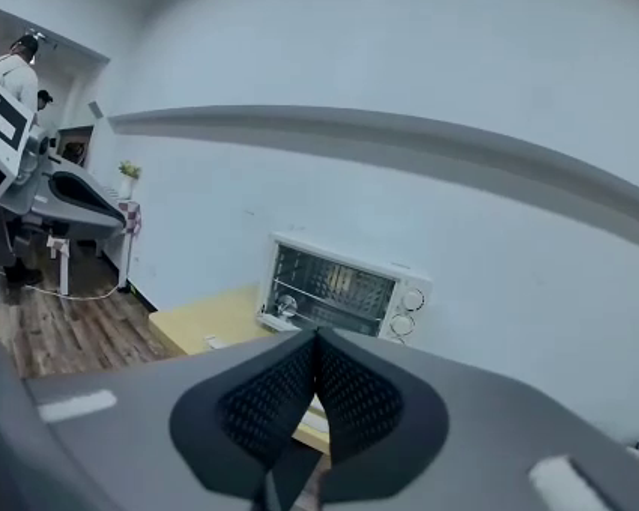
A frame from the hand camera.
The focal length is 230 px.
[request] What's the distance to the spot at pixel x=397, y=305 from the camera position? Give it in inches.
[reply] The camera is 20.0in from the spot at pixel x=397, y=305.
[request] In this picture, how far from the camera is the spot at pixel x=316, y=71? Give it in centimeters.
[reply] About 73.6cm from the camera.
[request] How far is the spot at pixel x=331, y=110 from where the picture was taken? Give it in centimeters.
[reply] The camera is 76.2cm from the spot at pixel x=331, y=110.
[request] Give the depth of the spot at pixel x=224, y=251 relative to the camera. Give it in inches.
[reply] Roughly 46.3in from the viewpoint.
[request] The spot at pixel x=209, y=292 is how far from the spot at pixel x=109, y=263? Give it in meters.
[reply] I get 1.606m.
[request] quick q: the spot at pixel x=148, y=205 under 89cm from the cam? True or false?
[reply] false
